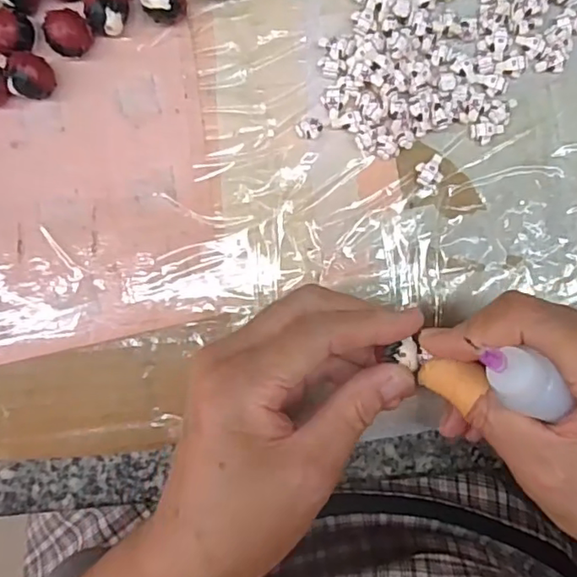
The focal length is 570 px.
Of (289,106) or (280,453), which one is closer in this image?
(280,453)

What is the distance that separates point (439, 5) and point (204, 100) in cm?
12.3

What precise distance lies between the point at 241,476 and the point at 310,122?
0.515 ft

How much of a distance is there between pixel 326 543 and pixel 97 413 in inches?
5.23

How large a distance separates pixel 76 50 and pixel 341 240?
0.148 m

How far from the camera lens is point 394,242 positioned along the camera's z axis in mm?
267

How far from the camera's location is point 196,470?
21.0 cm

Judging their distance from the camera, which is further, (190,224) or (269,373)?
(190,224)

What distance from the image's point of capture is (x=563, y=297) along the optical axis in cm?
26.5

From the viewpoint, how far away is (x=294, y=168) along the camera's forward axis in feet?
0.876

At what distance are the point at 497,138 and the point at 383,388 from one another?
0.446ft

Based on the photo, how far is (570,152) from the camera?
26.6cm

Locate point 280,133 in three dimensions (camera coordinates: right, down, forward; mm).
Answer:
(-3, -74, 267)

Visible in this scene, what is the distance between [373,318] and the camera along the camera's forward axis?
0.221 meters

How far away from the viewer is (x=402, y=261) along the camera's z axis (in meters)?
0.267

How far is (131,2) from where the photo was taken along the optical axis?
0.880 feet

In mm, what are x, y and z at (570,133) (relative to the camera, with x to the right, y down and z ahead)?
(140, -77, 266)

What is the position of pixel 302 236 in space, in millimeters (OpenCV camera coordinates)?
(7, -25, 268)

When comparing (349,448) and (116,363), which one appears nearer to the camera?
(349,448)

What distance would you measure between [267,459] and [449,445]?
4.38 inches

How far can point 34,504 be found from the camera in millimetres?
280
